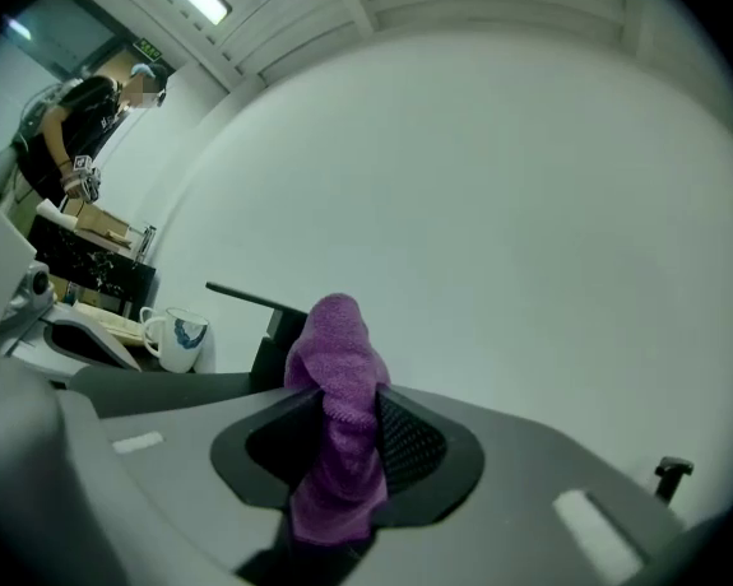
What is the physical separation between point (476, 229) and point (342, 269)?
5.61 inches

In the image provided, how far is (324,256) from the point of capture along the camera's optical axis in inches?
8.85

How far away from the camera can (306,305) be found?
0.697 feet

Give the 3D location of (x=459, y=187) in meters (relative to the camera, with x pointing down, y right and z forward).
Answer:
(-0.114, 0.103, 0.185)

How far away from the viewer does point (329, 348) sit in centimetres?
9.7

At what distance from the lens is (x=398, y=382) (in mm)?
156

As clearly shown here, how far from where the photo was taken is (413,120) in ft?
0.81

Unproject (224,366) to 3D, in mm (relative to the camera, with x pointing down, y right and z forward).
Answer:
(112, -208, 236)

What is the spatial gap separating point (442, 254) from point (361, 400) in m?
0.14

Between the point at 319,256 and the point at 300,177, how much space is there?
19.2 centimetres

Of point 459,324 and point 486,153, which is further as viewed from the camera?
point 486,153

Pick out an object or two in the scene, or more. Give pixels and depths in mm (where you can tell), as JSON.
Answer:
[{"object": "faucet", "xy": [273, 321]}, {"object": "cloth", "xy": [338, 421], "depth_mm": 86}]

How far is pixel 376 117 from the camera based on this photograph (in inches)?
11.22

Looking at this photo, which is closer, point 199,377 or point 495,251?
point 199,377

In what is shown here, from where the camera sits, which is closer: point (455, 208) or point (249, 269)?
point (455, 208)

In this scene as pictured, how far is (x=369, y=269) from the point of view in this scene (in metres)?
0.20

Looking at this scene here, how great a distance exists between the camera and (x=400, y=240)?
194 mm

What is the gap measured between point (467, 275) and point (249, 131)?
101.2 centimetres
